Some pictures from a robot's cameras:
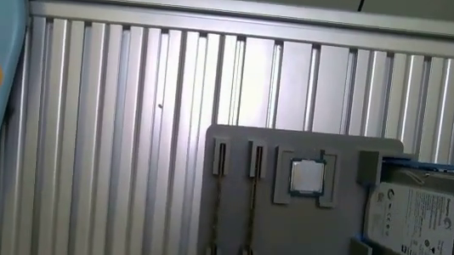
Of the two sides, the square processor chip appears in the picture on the right.
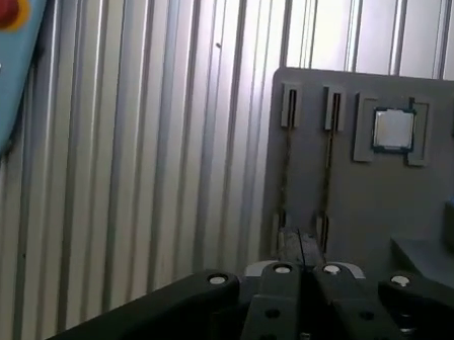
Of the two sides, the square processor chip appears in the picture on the right.
